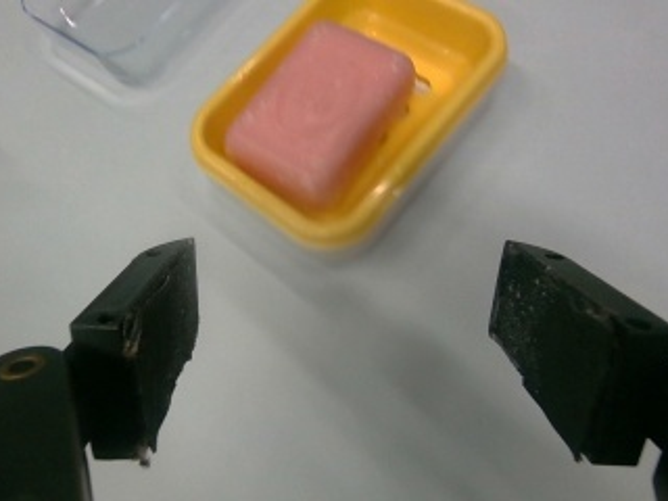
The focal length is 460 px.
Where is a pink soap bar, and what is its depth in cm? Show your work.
Location: (307, 130)
Endpoints: (267, 185), (375, 42)
Apparent size = sqrt((375 - 267)^2 + (185 - 42)^2) = 179 px
True size: about 7.7 cm
Depth = focal length * true size / apparent size = 460 * 7.7 / 179 = 19.8 cm
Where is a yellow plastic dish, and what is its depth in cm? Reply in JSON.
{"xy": [443, 32], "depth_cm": 20.7}
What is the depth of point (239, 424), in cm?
18.8
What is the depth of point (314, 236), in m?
0.172
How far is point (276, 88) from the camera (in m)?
0.191
